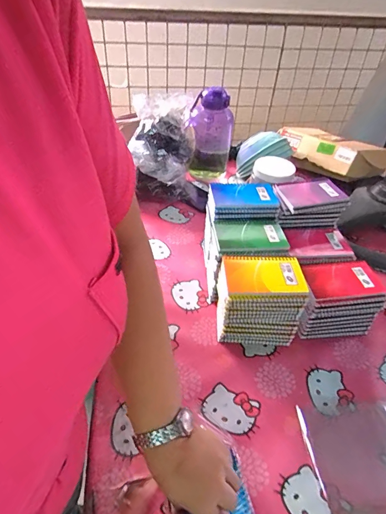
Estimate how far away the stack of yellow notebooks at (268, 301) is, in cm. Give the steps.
Edge pixels: (217, 300), (308, 300)
Physical span: about 16.2 cm
Span in the image = 308 - 217 = 91 px
Focal length: about 350 px
Depth = focal length * physical span / span in the image = 350 * 16.2 / 91 = 62.3 cm
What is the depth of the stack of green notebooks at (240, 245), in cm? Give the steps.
Edge pixels: (202, 247), (289, 247)
Physical span: about 17.7 cm
Span in the image = 289 - 202 = 87 px
Depth = focal length * physical span / span in the image = 350 * 17.7 / 87 = 71.2 cm
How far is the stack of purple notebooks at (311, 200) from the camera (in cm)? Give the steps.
Edge pixels: (277, 197), (349, 197)
Physical span: about 15.5 cm
Span in the image = 349 - 277 = 72 px
Depth = focal length * physical span / span in the image = 350 * 15.5 / 72 = 75.3 cm
